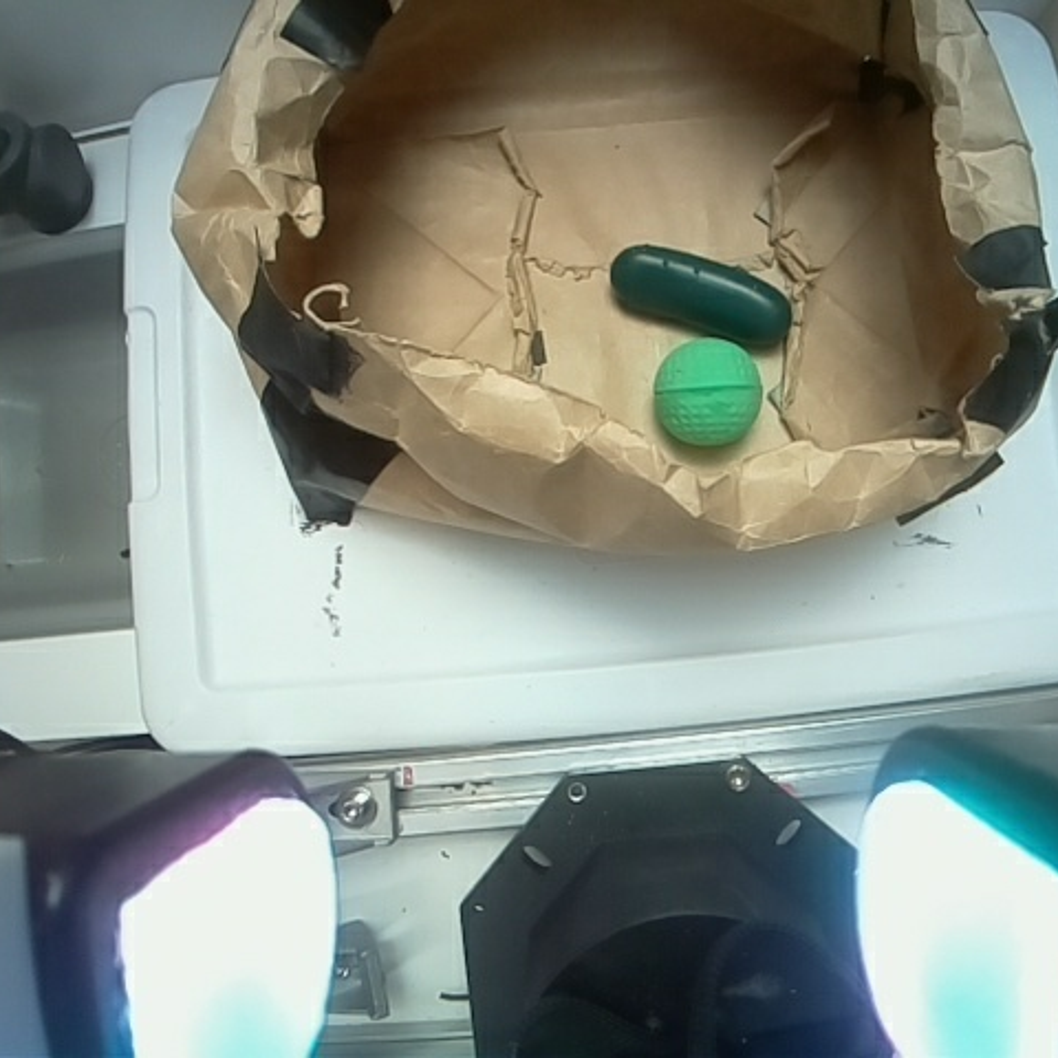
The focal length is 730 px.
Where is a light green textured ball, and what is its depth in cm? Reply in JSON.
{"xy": [706, 384], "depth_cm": 26.2}
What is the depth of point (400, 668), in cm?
29.6
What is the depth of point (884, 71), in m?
0.278
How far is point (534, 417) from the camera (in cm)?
19.0
